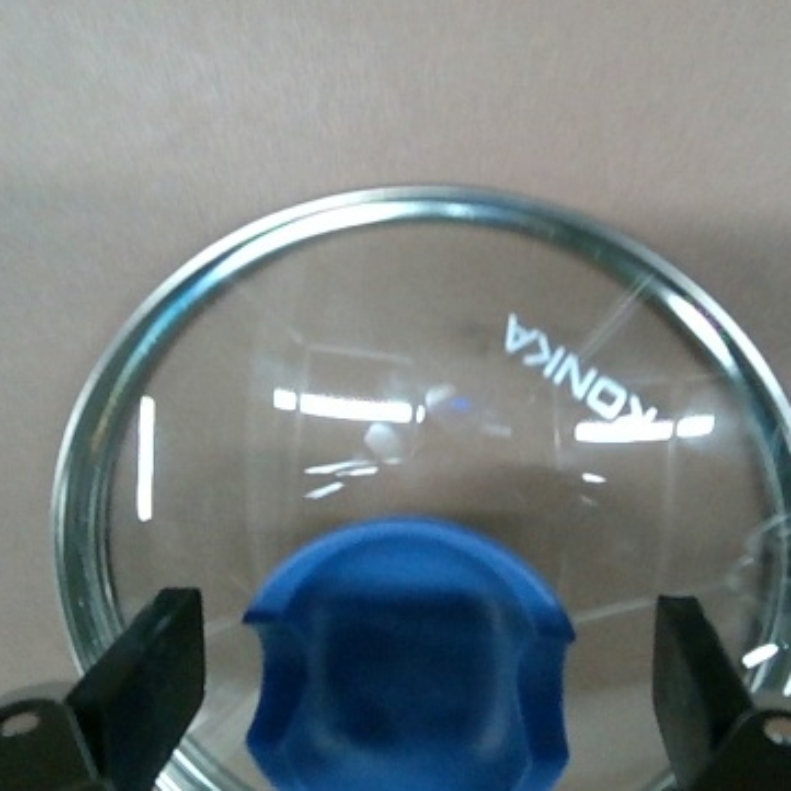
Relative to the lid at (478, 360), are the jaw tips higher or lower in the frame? In the frame, the jaw tips appear lower than the lid at (478, 360).
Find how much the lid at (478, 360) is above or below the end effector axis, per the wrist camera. Move 0.053 m up.
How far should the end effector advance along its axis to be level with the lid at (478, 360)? Approximately 0.030 m.
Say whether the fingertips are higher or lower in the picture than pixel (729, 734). In the picture, the fingertips appear higher than pixel (729, 734).
